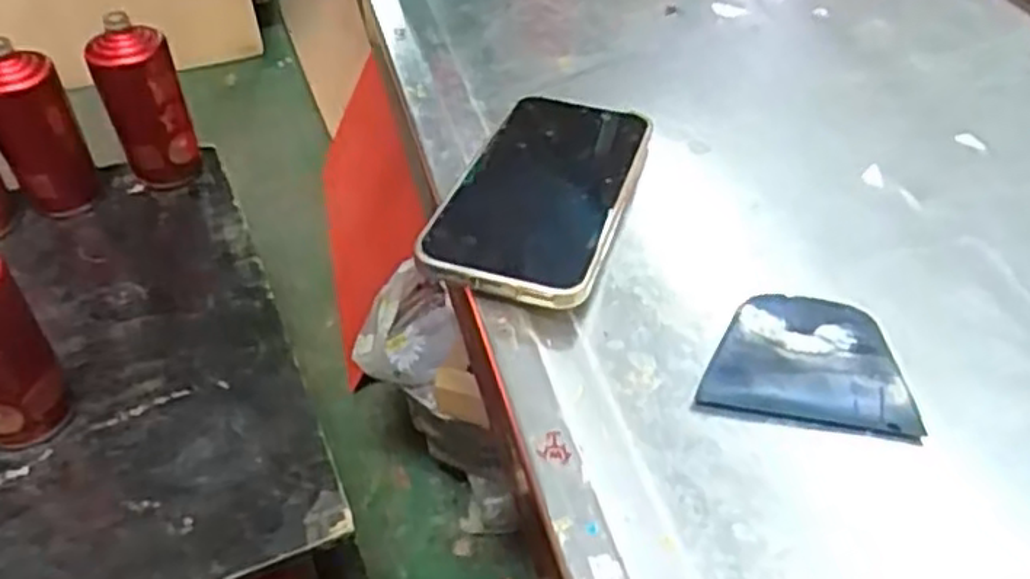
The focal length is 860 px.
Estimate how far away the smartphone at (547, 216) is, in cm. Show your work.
Edges: (577, 102), (495, 296)
Actual size across the line of sight ≈ 9.9 cm
Size in pixels = sqrt((577 - 495)^2 + (296 - 102)^2) = 211 px
Distance from the camera = focal length * actual size / size in pixels = 860 * 9.9 / 211 = 40.4 cm
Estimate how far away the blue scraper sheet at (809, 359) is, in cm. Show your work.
Edges: (695, 393), (926, 433)
Actual size across the line of sight ≈ 9.2 cm
Size in pixels = sqrt((926 - 695)^2 + (433 - 393)^2) = 234 px
Distance from the camera = focal length * actual size / size in pixels = 860 * 9.2 / 234 = 33.8 cm
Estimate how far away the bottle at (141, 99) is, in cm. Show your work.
Edges: (111, 11), (178, 186)
Actual size across the line of sight ≈ 20.3 cm
Size in pixels = sqrt((178 - 111)^2 + (186 - 11)^2) = 187 px
Distance from the camera = focal length * actual size / size in pixels = 860 * 20.3 / 187 = 93.4 cm
